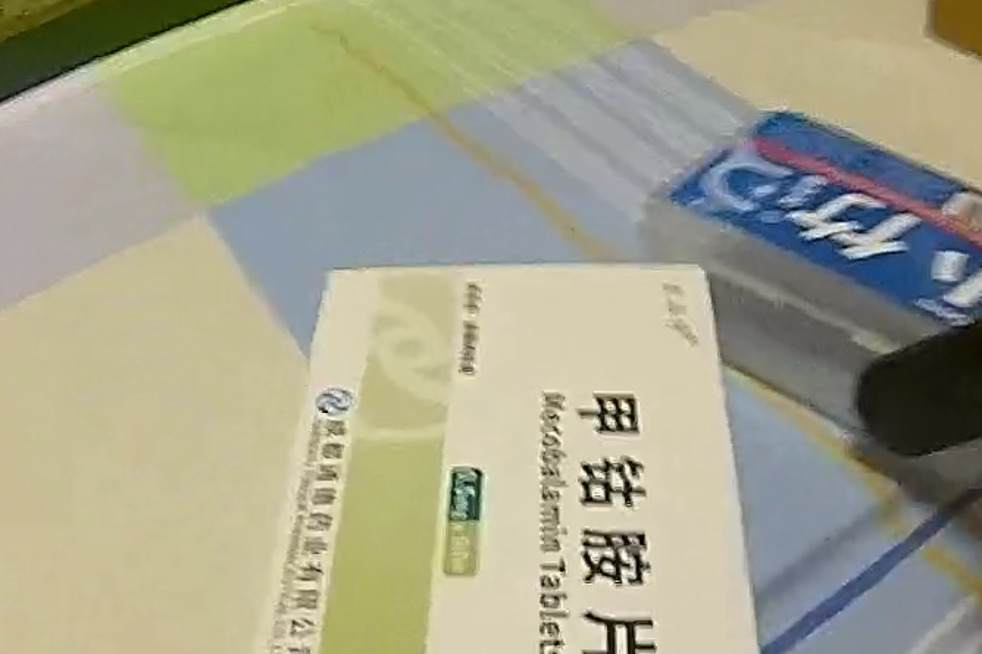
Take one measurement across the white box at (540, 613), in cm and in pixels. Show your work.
Real size ≈ 6.7 cm
Opposite edges: (269, 613), (753, 613)
Size in pixels = 753 - 269 = 484 px
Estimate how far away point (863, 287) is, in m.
0.184
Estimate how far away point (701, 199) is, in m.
0.205
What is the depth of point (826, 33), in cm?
31.9
